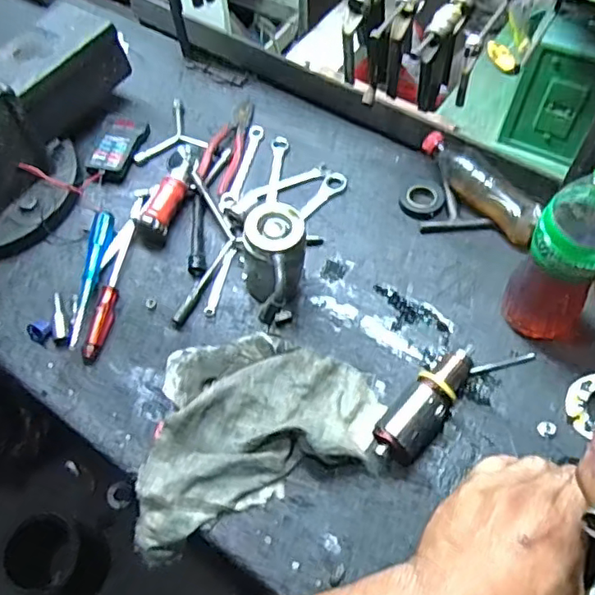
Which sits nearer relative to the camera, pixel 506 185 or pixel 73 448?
pixel 506 185

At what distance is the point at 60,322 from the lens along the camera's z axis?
745mm

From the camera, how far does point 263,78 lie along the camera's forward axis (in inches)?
37.75

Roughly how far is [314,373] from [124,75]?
1.831 ft

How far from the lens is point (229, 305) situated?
0.76 meters

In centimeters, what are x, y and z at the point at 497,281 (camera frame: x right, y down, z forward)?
(25.2, -2.2, 75.4)

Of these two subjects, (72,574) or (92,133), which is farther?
(72,574)

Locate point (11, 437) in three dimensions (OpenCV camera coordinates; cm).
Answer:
(-74.2, 36.0, 153.0)

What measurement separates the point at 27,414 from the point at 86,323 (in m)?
0.95

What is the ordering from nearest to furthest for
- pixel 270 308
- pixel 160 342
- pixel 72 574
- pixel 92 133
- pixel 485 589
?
1. pixel 485 589
2. pixel 270 308
3. pixel 160 342
4. pixel 92 133
5. pixel 72 574

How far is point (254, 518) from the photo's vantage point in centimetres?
64.8

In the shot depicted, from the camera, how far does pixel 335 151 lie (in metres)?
0.89

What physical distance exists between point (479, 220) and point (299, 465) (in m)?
0.40

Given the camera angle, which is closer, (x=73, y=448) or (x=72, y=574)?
(x=72, y=574)

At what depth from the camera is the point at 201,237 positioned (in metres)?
0.80

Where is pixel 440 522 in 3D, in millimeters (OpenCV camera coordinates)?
(98, 154, 422)

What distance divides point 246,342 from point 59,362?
24.0cm

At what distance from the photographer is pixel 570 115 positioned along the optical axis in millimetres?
816

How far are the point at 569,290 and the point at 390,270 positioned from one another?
0.707ft

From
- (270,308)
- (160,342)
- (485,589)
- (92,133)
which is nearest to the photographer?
(485,589)

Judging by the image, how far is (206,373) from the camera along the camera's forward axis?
0.69 meters

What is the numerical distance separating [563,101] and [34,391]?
2.595 ft

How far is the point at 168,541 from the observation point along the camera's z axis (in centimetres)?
65.1
